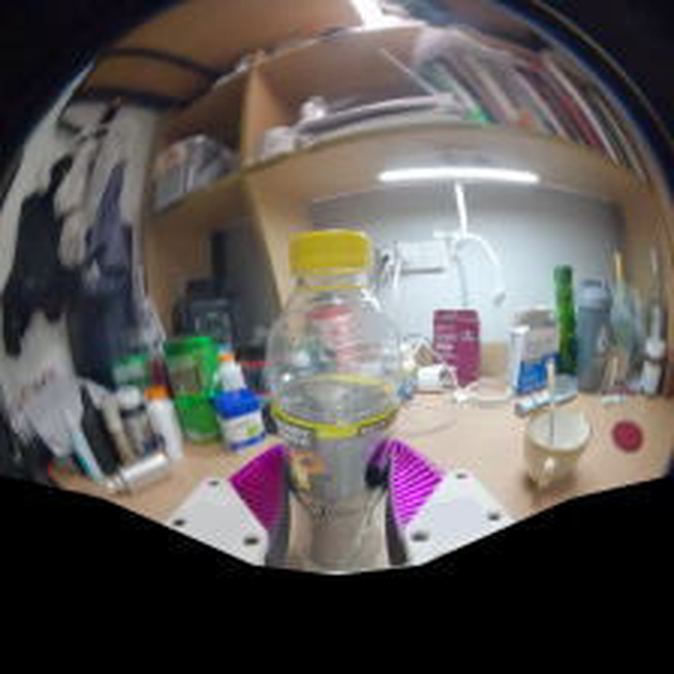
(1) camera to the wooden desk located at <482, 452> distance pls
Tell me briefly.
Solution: Somewhere near 29.2 cm.
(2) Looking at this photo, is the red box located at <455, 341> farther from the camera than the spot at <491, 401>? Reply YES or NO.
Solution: YES
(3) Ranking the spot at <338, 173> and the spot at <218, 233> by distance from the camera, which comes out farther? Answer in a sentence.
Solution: My answer is the spot at <218, 233>.
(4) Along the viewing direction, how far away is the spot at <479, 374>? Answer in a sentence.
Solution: Its depth is about 55.1 cm.
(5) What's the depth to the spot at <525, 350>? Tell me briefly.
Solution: Close to 39.7 cm.
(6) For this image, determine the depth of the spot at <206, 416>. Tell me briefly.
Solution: Roughly 36.7 cm from the viewpoint.
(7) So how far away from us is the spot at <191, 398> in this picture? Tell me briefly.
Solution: 35.5 cm or so.
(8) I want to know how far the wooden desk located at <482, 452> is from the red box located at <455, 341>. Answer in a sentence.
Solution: I get 26.9 cm.
